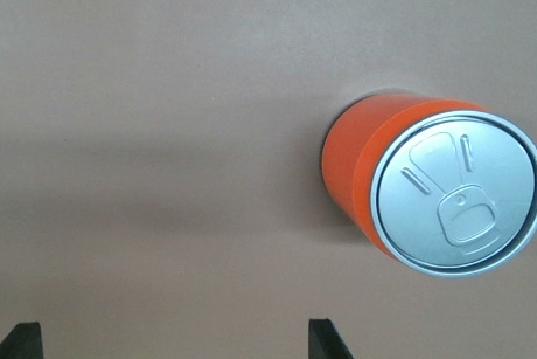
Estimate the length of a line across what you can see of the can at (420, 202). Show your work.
True span ~ 16.5 cm
Opposite edges: (392, 257), (473, 103)
Apparent span = sqrt((473 - 392)**2 + (257 - 103)**2) = 174 px
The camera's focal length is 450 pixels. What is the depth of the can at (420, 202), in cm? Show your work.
Depth = focal length * true span / apparent span = 450 * 16.5 / 174 = 42.7 cm
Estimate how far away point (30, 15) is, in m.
0.62
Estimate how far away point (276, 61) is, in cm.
61.2
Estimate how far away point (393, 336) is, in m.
0.68
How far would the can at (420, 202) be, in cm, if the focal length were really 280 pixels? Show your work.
Depth = focal length * true span / apparent span = 280 * 16.5 / 174 = 26.6 cm
